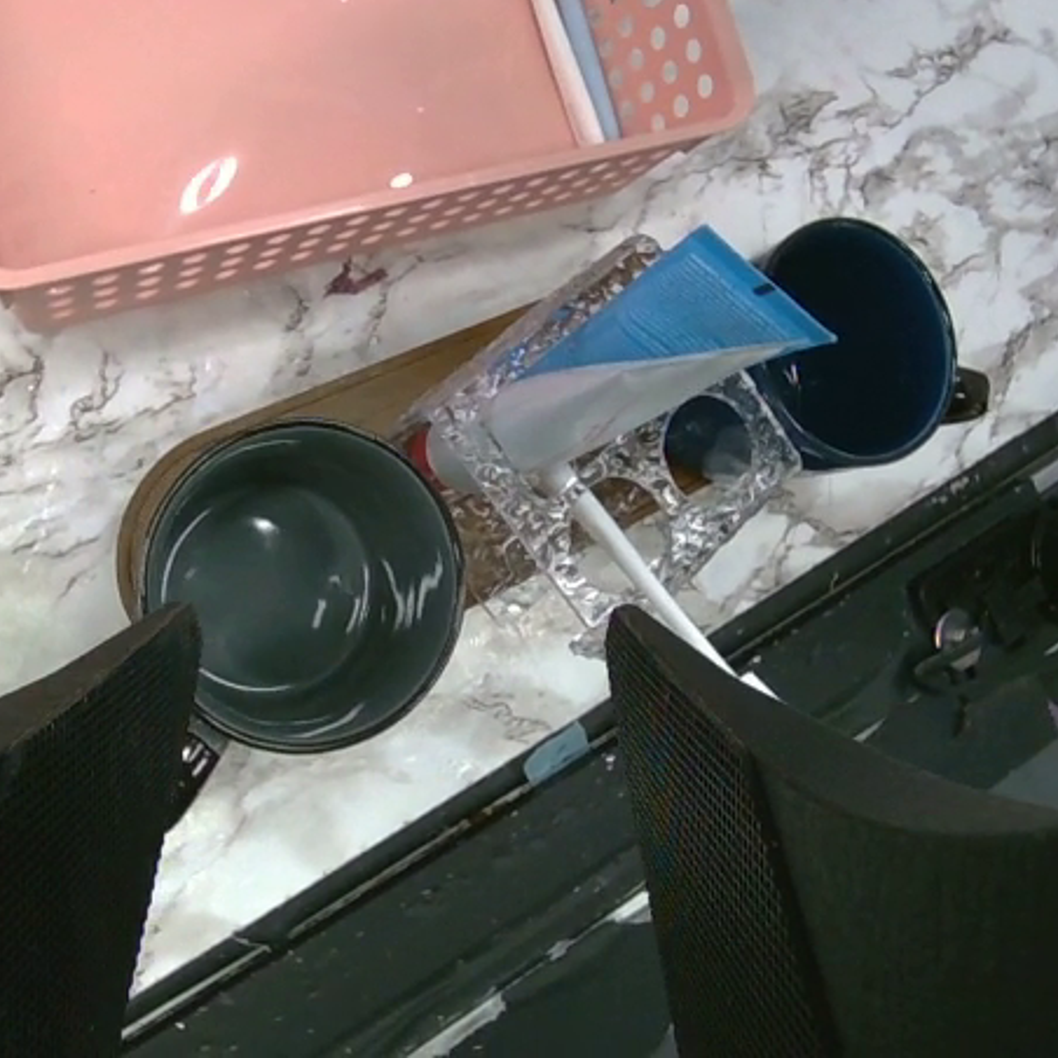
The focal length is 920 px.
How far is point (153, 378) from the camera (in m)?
0.350
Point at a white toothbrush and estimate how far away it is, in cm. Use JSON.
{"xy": [626, 555], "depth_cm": 28.5}
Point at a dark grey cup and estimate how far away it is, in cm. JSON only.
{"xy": [300, 586], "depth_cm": 32.9}
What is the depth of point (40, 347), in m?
0.338
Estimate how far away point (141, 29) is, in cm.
35.9
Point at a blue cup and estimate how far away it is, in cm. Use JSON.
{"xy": [857, 333], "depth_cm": 36.5}
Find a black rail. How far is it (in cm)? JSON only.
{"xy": [459, 918], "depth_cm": 37.2}
